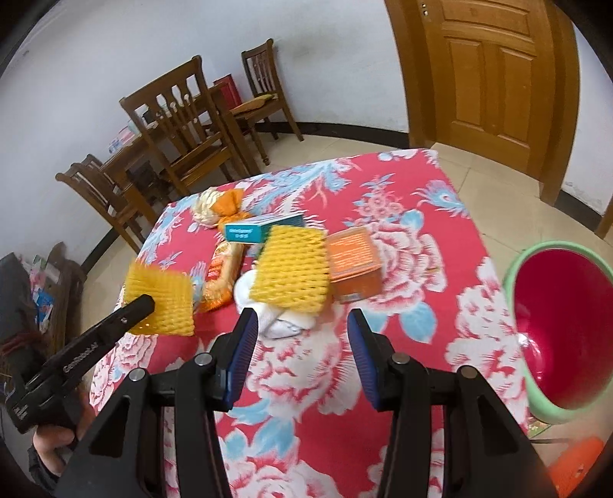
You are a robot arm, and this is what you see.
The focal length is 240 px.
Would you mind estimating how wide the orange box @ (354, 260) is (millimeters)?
42 mm.
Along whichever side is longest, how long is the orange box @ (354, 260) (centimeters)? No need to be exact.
7 cm.
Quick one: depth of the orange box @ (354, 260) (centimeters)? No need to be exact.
19 cm.
